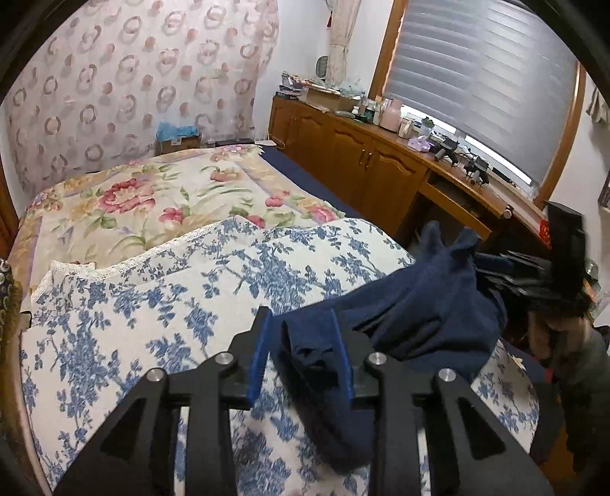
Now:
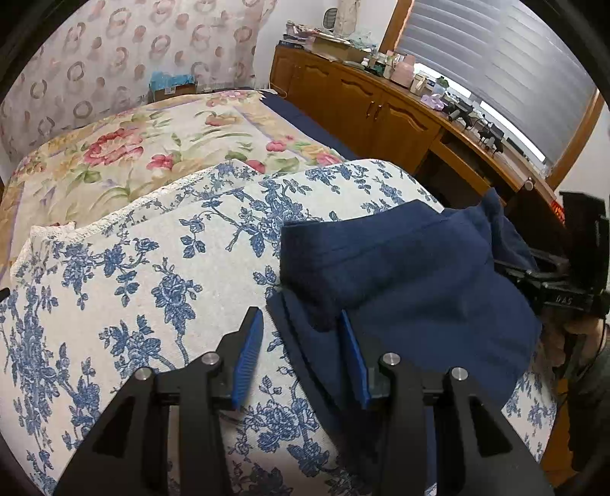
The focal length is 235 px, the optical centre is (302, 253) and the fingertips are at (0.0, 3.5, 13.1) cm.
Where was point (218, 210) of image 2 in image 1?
[227, 266]
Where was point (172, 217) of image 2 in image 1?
[196, 271]
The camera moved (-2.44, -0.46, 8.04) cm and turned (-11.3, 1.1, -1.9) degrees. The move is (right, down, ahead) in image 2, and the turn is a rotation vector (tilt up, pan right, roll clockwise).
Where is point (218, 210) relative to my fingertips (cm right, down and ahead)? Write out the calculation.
In image 1: (227, 266)
Lens distortion: small
Corrected for the turn = (227, 266) rotated by (11.3, -1.1, 1.9) degrees = (222, 217)
Shift in y = 217 - 210 = 7 px, too small to triangulate
Depth by eye ≈ 17.0 cm
Right of the camera ≈ -6.4 cm
Down from the camera ≈ -3.3 cm
Offset = (right, down, depth) - fingertips = (-6.4, -3.3, 17.0) - (0.0, 3.5, 13.1) = (-6.4, -6.8, 3.9) cm
If I closed now, would that point be between the fingertips? no
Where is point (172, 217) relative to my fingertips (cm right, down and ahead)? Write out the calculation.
In image 1: (196, 271)
Lens distortion: too large to triangulate
Depth by eye ≈ 15.6 cm
Right of the camera ≈ -9.8 cm
Down from the camera ≈ -2.7 cm
Offset = (right, down, depth) - fingertips = (-9.8, -2.7, 15.6) - (0.0, 3.5, 13.1) = (-9.8, -6.2, 2.5) cm
If I closed now, would that point be between the fingertips? no
